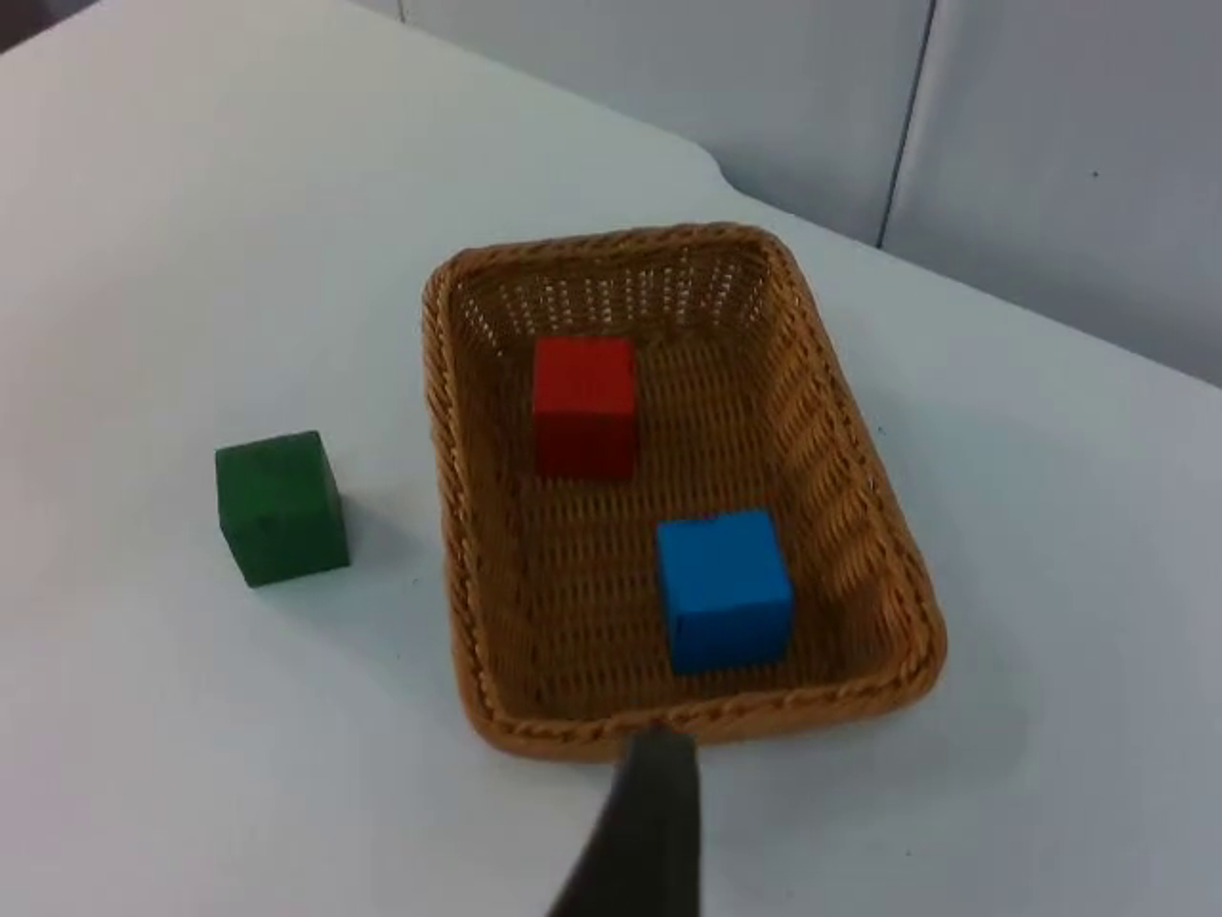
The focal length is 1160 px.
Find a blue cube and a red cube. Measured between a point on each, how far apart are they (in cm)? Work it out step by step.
Blue cube: pixel (728, 593), depth ≈ 47.9 cm
Red cube: pixel (583, 373), depth ≈ 55.8 cm
Gap in the image plane ≈ 11.7 cm
Depth gap = 55.8 − 47.9 = 7.9 cm
Straight-line distance = √(gap in the image plane² + depth gap²) = √(11.7² + 7.9²) = 14.1 cm
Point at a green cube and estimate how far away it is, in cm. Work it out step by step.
Pixel: (277, 497)
Edge pixels: (265, 439), (294, 578)
Apparent size = √((294 − 265)² + (578 − 439)²) = 142 px
Actual size ≈ 6.7 cm
Distance = focal length × actual size ÷ apparent size = 1160 × 6.7 ÷ 142 = 54.7 cm
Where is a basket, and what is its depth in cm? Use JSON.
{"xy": [749, 421], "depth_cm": 61.0}
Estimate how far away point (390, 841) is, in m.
0.480
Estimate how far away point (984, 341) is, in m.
0.661
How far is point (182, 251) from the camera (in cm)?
71.5
